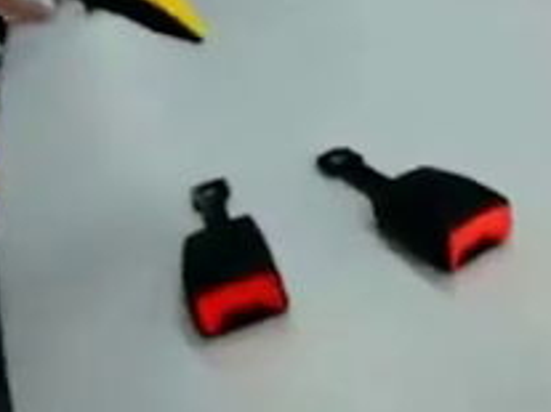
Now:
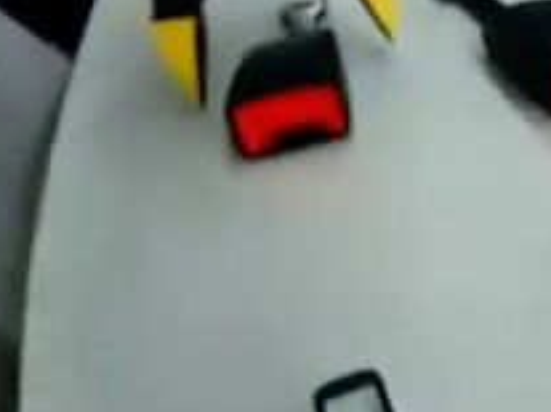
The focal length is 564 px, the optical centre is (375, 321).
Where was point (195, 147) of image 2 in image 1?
[153, 328]
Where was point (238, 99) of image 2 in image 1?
[195, 289]
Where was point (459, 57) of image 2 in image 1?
[354, 226]
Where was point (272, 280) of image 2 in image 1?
out of view
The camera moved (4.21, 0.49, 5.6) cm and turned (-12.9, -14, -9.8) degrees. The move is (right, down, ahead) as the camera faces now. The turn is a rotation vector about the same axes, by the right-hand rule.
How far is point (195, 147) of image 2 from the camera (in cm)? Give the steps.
Match in image 1: (153, 328)
Lens distortion: too large to triangulate
Depth by eye ≈ 25.1 cm
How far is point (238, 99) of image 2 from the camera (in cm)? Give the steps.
Match in image 1: (195, 289)
Lens distortion: too large to triangulate
Depth by eye ≈ 21.1 cm
